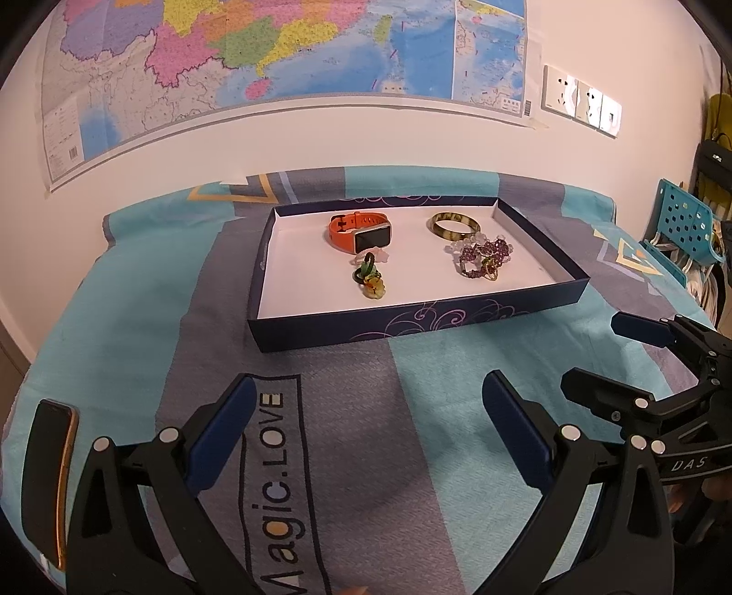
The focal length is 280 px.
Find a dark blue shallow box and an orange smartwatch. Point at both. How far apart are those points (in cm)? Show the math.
Dark blue shallow box: pixel (306, 300), depth: about 22.5 cm
Orange smartwatch: pixel (357, 232), depth: about 26.2 cm
Difference across the image: about 7.5 cm
Depth difference = 26.2 - 22.5 = 3.7 cm
Total distance = sqrt(difference across the image^2 + depth difference^2) = sqrt(7.5^2 + 3.7^2) = 8.4 cm
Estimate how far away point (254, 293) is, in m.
0.190
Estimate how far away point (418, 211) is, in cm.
33.7
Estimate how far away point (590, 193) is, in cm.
44.1
